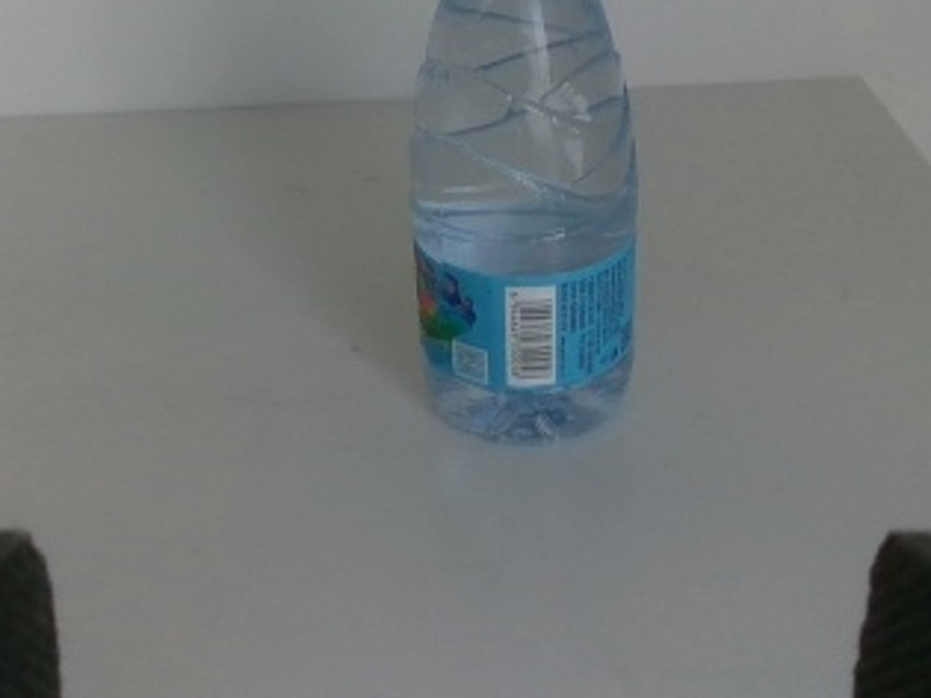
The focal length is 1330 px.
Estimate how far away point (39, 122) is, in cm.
65.3
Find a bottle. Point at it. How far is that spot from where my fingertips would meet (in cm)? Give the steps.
Where the fingertips would meet: at (463, 618), depth ~ 11.9 cm
Bottle: at (524, 175), depth ~ 35.7 cm
Forward = object depth - fingertip depth = 35.7 - 11.9 = 23.8 cm
Right of the fingertips ~ 3.0 cm
Down from the fingertips ~ -5.4 cm
Straight-line distance = sqrt(forward**2 + right**2 + down**2) = sqrt(23.8**2 + 3.0**2 + (-5.4)**2) = 24.6 cm
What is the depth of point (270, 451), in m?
0.410
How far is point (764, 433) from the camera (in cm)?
40.1
